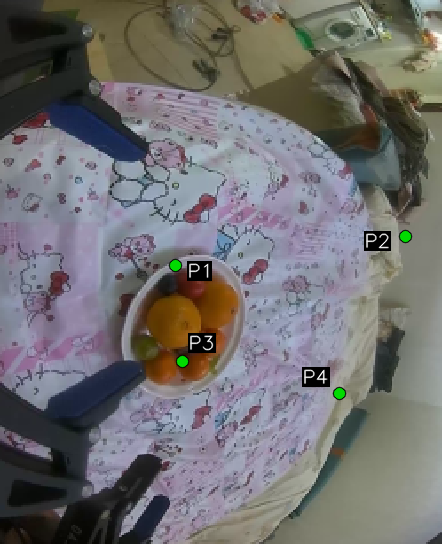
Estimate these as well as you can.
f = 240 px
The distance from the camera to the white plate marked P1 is 26.2 cm.
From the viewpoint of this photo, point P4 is 101.8 cm away.
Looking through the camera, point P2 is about 113.5 cm away.
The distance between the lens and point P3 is 29.9 cm.
